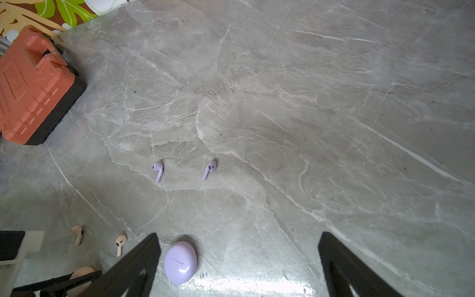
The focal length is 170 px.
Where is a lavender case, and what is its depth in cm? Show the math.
Position in the image: (180, 262)
Endpoints: (163, 263), (197, 263)
Apparent span = 197 − 163 = 34 px
Real span ≈ 5.0 cm
Distance = focal length × real span / apparent span = 170 × 5.0 / 34 = 25.0 cm
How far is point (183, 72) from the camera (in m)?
0.333
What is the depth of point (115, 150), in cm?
33.8
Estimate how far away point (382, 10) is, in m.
0.253
